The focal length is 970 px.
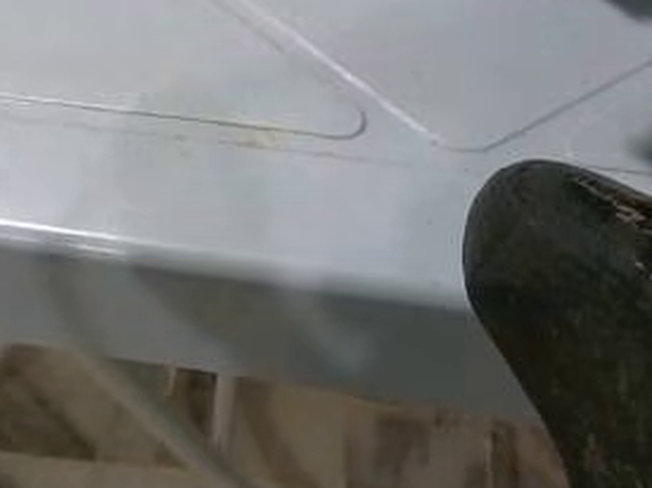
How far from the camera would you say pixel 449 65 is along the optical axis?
0.200 meters

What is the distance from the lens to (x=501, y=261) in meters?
0.103

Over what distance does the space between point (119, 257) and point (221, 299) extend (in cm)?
1.9

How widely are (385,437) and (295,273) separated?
0.796 meters

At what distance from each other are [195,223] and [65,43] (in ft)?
0.176

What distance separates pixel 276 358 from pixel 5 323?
5.2 cm

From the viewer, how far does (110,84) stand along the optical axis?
0.189 meters

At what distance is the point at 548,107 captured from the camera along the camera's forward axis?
19.6 centimetres

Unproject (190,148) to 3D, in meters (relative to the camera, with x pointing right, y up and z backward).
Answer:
(-0.026, 0.018, -0.182)

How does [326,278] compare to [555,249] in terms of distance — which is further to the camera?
[326,278]

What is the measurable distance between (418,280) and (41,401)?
822mm

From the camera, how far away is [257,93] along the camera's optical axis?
0.192 meters

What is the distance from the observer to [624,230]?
8.2 cm

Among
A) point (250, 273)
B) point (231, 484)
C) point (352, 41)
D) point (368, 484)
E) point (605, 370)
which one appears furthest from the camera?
point (368, 484)

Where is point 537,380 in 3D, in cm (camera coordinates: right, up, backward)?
(1.9, -1.2, -9.7)

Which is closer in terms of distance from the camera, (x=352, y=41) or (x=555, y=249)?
(x=555, y=249)

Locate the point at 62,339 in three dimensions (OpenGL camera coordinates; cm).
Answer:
(-5.1, -1.9, -18.5)

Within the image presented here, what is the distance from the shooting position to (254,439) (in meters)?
0.928

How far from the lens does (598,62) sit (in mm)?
204

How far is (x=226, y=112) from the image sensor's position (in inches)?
7.40

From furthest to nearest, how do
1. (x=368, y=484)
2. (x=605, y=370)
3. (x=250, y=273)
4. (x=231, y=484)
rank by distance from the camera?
(x=368, y=484) → (x=231, y=484) → (x=250, y=273) → (x=605, y=370)

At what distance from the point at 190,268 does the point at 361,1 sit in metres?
0.076

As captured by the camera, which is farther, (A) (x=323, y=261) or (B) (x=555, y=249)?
(A) (x=323, y=261)
